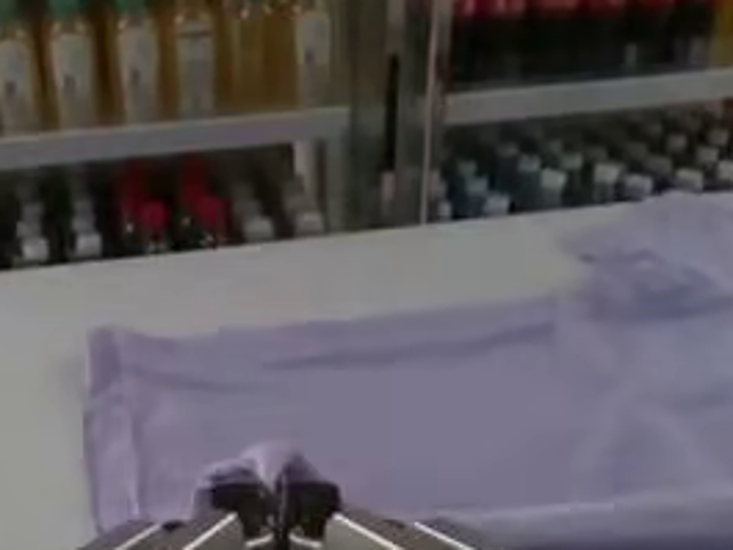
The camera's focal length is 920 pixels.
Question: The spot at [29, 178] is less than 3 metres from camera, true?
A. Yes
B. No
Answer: A

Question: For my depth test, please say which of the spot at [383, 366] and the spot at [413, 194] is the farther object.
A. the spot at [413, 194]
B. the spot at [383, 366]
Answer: A

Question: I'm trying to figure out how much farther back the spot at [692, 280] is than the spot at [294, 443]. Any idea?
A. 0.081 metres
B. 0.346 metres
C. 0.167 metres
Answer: C

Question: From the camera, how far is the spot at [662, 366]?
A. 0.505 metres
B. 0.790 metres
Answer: A

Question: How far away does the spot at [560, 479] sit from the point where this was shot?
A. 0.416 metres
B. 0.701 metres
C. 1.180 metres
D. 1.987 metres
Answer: A

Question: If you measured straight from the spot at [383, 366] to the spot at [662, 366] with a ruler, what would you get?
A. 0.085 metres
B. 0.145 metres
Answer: B

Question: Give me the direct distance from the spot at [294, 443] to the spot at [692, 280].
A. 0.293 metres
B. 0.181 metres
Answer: A

